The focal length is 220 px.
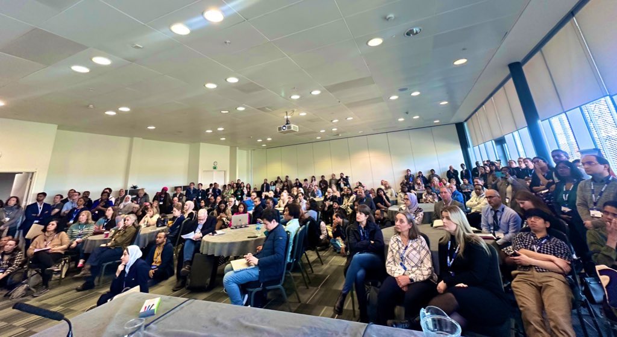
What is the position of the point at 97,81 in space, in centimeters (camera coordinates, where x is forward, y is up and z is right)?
(418, 170, -409)

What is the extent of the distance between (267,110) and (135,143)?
6351 millimetres

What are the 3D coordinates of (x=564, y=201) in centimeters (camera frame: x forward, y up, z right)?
(310, -48, 369)

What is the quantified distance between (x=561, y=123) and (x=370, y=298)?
5.41 m

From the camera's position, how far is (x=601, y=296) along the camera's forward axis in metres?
1.84

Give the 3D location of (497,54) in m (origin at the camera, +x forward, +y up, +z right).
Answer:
(4.45, 2.36, 3.92)

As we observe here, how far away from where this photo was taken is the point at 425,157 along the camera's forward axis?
10.8m

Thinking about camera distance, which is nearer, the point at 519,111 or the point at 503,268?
the point at 503,268

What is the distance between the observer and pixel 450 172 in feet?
32.2

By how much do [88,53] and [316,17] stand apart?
11.8 feet

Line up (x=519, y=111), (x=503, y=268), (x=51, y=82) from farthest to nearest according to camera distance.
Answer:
1. (x=519, y=111)
2. (x=51, y=82)
3. (x=503, y=268)

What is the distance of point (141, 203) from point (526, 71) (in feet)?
40.3

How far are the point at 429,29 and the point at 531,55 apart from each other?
302 centimetres

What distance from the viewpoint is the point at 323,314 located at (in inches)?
104

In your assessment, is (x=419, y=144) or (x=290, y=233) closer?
(x=290, y=233)

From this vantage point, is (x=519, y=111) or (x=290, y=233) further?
(x=519, y=111)

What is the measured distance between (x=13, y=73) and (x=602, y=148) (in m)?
10.3

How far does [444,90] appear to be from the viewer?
6.09m

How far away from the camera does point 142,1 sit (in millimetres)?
2529

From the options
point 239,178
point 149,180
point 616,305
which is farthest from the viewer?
point 239,178

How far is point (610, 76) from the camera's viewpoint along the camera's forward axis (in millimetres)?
3252

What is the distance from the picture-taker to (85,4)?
2.51 metres

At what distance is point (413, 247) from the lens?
229 centimetres
